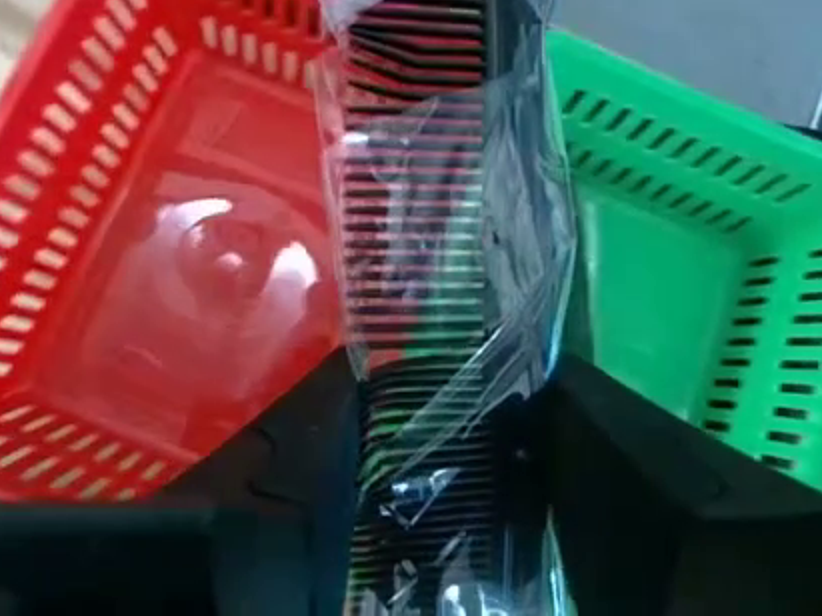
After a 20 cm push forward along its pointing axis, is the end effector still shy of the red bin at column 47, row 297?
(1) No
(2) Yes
(1) No
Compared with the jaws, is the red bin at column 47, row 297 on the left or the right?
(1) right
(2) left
(2) left
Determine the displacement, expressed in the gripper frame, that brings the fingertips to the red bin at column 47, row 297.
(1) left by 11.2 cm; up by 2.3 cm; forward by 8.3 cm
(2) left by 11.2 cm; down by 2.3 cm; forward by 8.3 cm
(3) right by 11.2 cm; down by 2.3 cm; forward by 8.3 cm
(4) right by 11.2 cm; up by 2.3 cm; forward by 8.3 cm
(2) left by 11.2 cm; down by 2.3 cm; forward by 8.3 cm
